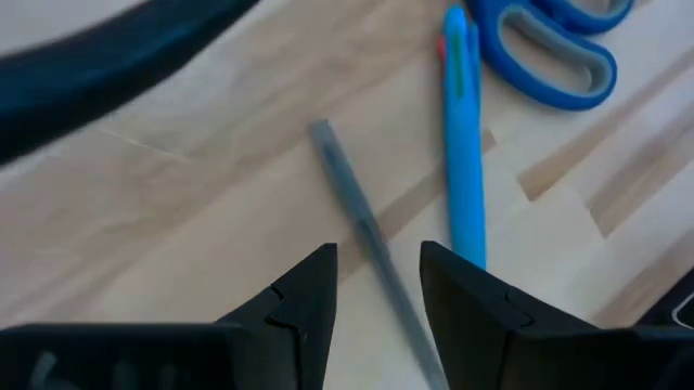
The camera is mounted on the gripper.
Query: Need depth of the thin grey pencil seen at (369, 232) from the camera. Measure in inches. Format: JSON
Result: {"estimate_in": 5.9}
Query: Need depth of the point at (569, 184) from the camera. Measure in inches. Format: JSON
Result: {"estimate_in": 6.8}
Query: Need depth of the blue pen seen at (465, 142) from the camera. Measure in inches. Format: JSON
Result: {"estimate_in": 5.7}
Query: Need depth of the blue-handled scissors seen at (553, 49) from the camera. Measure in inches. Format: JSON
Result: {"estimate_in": 6.3}
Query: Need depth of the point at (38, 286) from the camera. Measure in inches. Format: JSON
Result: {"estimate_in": 4.9}
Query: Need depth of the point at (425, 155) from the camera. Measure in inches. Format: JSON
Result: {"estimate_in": 6.0}
